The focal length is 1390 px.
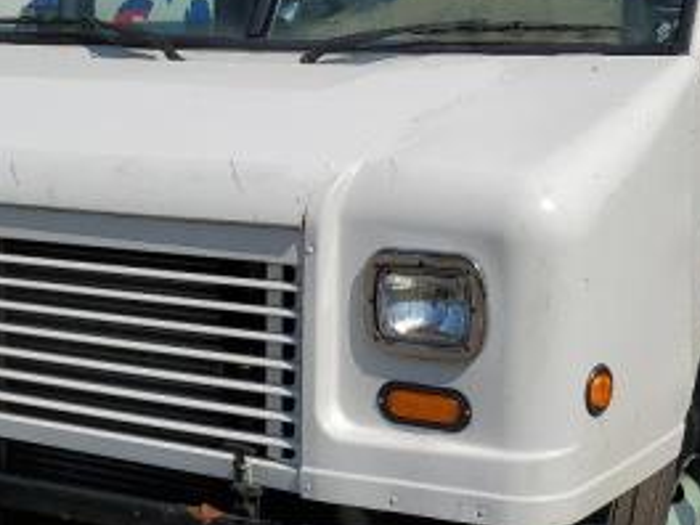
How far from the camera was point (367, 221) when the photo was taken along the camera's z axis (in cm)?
291

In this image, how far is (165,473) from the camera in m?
3.36

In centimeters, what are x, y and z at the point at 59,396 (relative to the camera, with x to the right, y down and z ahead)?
(-69, 32, 342)

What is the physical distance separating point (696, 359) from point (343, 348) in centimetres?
101

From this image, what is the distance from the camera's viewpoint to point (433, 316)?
289 cm

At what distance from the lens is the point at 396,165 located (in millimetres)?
2932

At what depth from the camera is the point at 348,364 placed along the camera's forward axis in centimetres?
297

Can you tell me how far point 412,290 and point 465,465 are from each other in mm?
375

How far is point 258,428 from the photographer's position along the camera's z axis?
3.14 m

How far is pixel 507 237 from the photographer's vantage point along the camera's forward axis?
9.11 ft

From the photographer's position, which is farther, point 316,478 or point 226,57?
point 226,57

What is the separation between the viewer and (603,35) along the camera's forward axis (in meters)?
3.51

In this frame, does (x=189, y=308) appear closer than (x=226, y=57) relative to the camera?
Yes

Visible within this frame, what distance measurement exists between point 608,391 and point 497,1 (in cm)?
123

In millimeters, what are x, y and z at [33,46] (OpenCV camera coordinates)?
(-966, -663, 4292)

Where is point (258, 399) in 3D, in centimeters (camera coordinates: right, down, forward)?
(-20, 30, 314)

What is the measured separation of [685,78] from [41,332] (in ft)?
5.43

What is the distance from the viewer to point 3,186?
335cm

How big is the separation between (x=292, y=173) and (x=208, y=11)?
1.28m

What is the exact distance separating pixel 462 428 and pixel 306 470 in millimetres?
368
